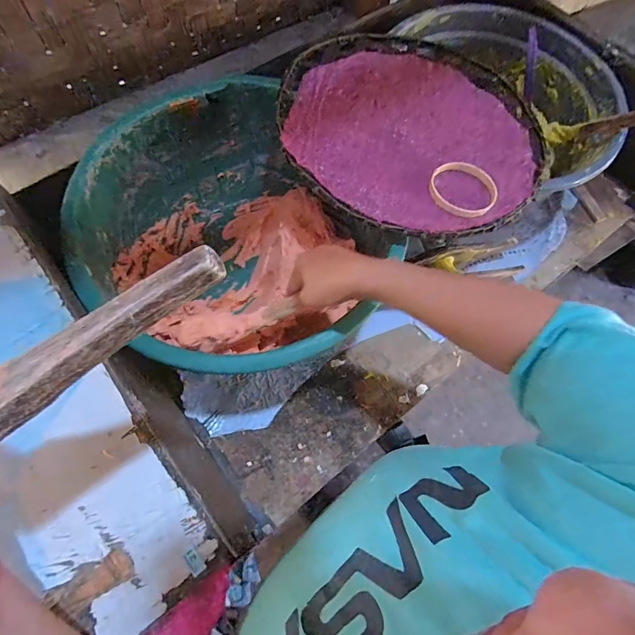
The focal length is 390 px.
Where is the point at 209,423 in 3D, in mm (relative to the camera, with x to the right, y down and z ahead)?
(-164, 161, 597)

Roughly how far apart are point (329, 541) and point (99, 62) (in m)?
0.757

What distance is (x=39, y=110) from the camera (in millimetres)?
635

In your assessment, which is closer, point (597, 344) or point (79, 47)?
point (597, 344)

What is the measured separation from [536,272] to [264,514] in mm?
616

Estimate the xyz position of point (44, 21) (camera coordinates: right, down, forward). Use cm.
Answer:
(-38.3, -41.5, 55.1)

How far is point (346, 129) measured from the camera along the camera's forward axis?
55.8cm

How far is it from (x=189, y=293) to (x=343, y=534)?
23.4 centimetres

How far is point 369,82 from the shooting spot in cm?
60.7

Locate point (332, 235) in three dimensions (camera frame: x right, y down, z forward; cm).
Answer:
(2.4, -13.3, 63.8)

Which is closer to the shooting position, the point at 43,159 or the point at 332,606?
the point at 332,606

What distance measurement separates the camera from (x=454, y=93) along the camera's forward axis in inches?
24.60

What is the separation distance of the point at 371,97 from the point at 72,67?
18.42 inches

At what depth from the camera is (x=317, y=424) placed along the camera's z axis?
60.6 centimetres

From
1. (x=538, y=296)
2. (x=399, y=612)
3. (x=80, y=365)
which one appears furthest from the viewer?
(x=538, y=296)

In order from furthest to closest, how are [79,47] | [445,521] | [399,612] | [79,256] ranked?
[79,47] → [79,256] → [445,521] → [399,612]

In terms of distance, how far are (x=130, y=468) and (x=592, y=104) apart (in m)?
0.886

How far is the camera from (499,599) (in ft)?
0.638

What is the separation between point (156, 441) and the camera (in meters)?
0.363

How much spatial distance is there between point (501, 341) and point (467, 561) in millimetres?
182

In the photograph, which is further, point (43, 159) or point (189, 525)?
point (43, 159)

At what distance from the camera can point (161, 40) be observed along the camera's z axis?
0.657m

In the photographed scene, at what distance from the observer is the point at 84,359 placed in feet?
0.596
